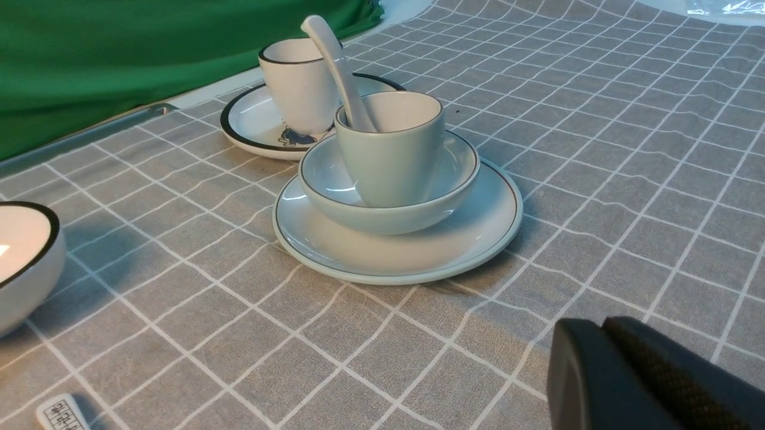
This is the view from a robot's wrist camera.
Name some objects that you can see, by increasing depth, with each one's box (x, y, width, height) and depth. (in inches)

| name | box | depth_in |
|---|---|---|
| white black-rimmed bowl | [0, 201, 66, 136] | 13.6 |
| white black-rimmed cup | [335, 91, 110, 117] | 13.6 |
| white ceramic spoon | [301, 15, 76, 117] | 13.7 |
| white black-rimmed cup | [258, 38, 81, 97] | 18.8 |
| white black-rimmed plate | [220, 73, 184, 88] | 21.6 |
| green cloth | [0, 0, 382, 160] | 21.8 |

